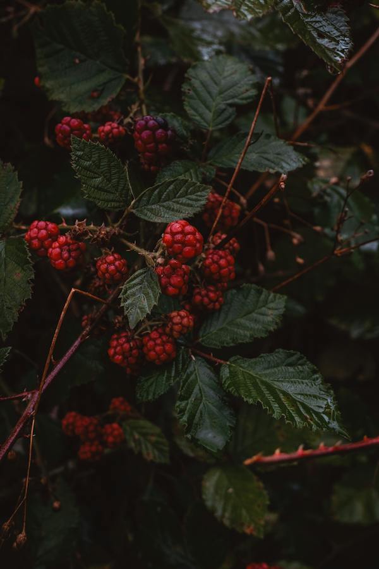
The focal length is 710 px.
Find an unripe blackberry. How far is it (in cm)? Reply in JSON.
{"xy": [153, 141], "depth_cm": 27.0}
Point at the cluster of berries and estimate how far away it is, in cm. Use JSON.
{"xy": [96, 430], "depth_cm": 32.0}
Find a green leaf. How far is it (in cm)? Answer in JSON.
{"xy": [283, 389], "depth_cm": 26.0}
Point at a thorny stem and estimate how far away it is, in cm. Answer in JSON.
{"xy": [242, 154], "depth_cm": 28.2}
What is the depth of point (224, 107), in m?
0.297
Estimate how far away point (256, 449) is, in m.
0.358
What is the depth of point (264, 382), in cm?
26.4
